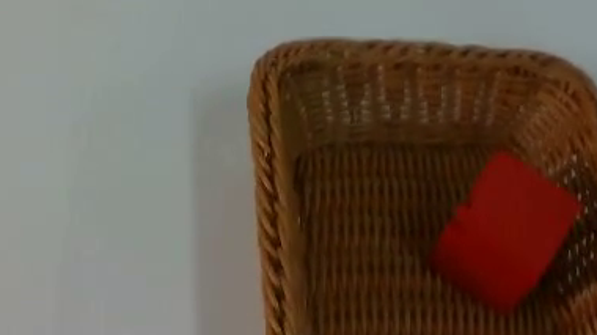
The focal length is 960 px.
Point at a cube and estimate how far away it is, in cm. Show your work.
Pixel: (506, 230)
Opposite edges: (466, 293), (544, 175)
Span in pixels = sqrt((544 - 466)**2 + (293 - 175)**2) = 141 px
Actual span ~ 7.0 cm
Distance = focal length * actual span / span in pixels = 960 * 7.0 / 141 = 47.7 cm
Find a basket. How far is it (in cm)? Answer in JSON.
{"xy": [282, 217], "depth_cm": 43.9}
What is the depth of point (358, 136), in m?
0.534
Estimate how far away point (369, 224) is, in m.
0.508
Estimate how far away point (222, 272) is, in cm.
49.4
